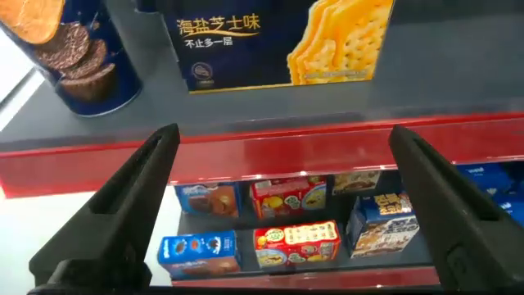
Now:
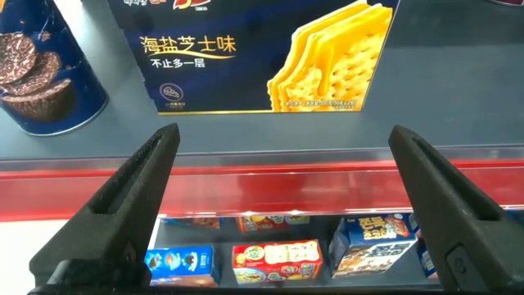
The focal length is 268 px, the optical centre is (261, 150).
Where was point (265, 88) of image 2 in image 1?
[285, 62]
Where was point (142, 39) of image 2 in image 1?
[179, 22]
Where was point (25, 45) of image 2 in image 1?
[81, 33]
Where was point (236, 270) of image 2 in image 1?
[258, 251]
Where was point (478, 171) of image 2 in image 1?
[485, 125]
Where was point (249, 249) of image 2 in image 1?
[269, 232]
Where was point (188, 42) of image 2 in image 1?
[218, 22]
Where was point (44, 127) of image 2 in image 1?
[91, 108]
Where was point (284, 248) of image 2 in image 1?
[303, 229]
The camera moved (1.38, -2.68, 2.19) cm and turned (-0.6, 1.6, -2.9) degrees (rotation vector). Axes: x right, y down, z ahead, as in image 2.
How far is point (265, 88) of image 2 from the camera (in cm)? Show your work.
Match in image 1: (285, 62)
Lens distortion: small
Without the rotation = (285, 62) rotated by (0.6, -1.6, 2.9) degrees = (282, 60)
Parallax in y = 60 − 88 = -28 px
Pixels from centre = 60 − 150 = -90 px
Depth = (focal length × move down − pixels from centre × move ahead) / parallax = (268 × (-2.68) − (-90) × 2.19) / (-28) = (-718.24 − (-197.1)) / (-28) = -521.14 / (-28) = 18.6 cm
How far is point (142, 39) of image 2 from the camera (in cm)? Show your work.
Match in image 1: (179, 22)
Lens distortion: small
Without the rotation = (179, 22) rotated by (0.6, -1.6, 2.9) degrees = (177, 13)
Parallax in x = 177 − 142 = 35 px
Pixels from centre = 177 − 261 = -84 px
Depth = (focal length × move right − pixels from centre × move ahead) / parallax = (268 × 1.38 − (-84) × 2.19) / 35 = (369.84 − (-183.96)) / 35 = 553.8 / 35 = 15.8 cm
